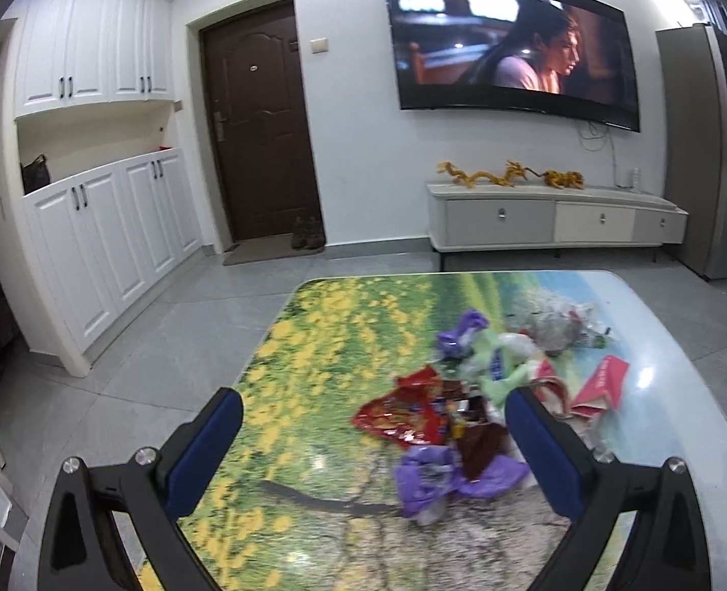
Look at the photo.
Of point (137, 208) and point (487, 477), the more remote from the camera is point (137, 208).
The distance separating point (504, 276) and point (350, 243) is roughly 1.42 metres.
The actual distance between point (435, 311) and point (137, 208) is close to 1.99 metres.
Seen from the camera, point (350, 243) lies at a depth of 1.84 metres.
